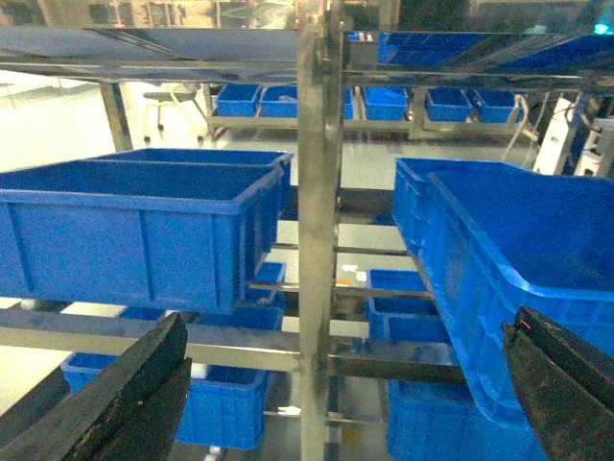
**Say the depth of pixel 315,249. [cm]**
41.6 cm

**Say the depth of pixel 551,434. [cm]**
8.5 cm

**Say the depth of pixel 86,244. [cm]**
53.8 cm

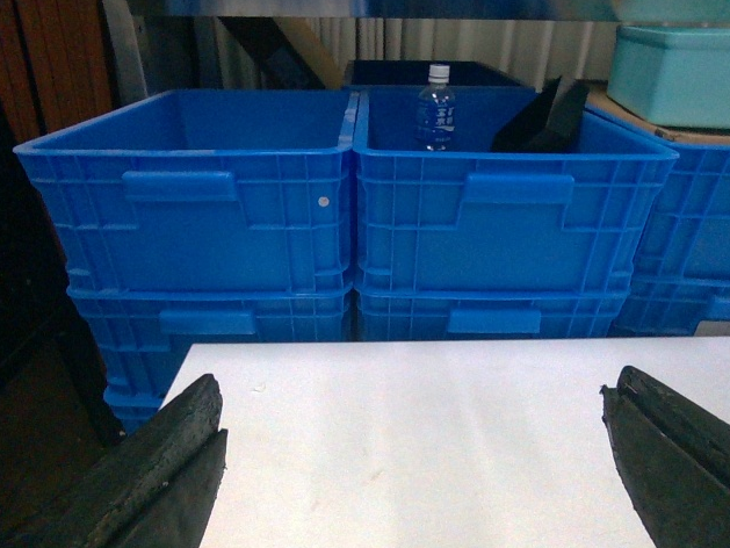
**Say the depth of pixel 645,92. [cm]**
57.3 cm

**Say the depth of pixel 195,485. [cm]**
8.6 cm

**Say the depth of pixel 38,95. [cm]**
78.3 cm

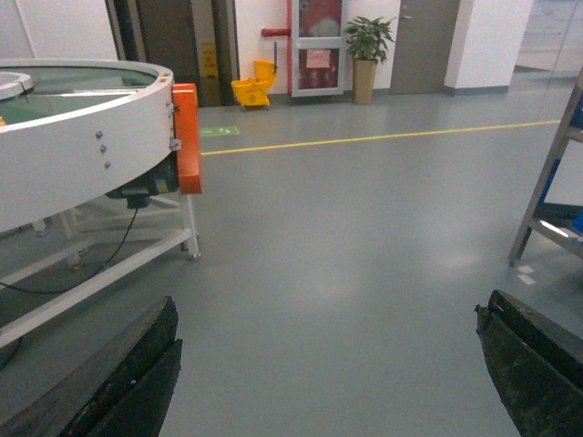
**Say the depth of pixel 529,228. [cm]**
166.8 cm

**Say the depth of pixel 162,106. [cm]**
128.8 cm

**Say the depth of pixel 106,388. [cm]**
6.9 cm

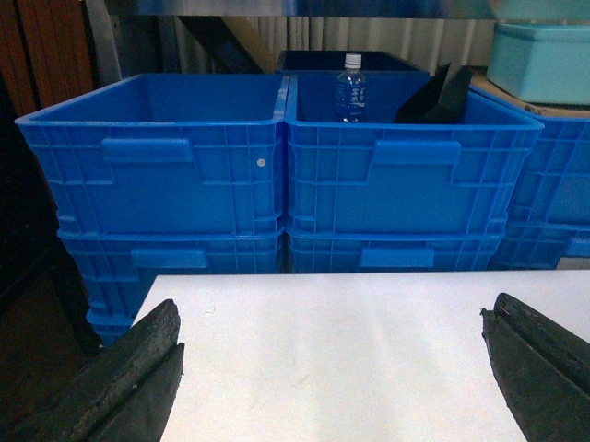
**Say the depth of pixel 295,25. [cm]**
173.6 cm

**Say the depth of pixel 253,193. [cm]**
47.2 cm

**Say the depth of pixel 332,407. [cm]**
34.8 cm

